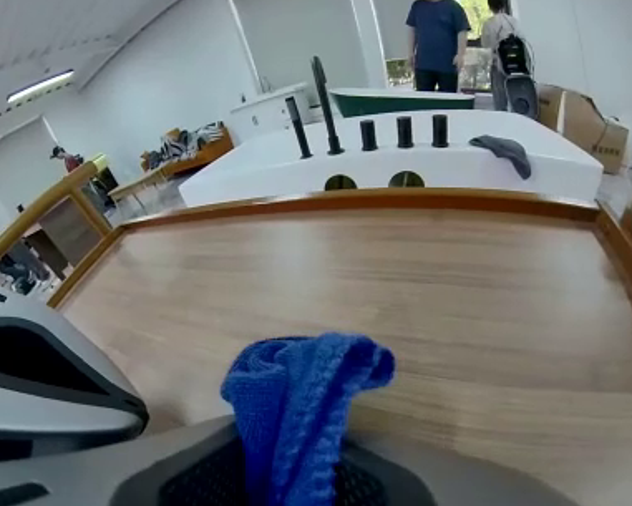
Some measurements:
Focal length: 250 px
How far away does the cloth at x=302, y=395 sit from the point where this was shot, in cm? approx. 7.5 centimetres
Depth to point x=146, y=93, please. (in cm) approx. 356.6 centimetres
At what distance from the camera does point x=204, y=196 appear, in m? approx. 1.008 metres
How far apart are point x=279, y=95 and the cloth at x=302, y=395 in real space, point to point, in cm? approx. 364.7 centimetres
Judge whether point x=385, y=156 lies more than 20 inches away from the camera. yes
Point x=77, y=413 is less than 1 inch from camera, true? no
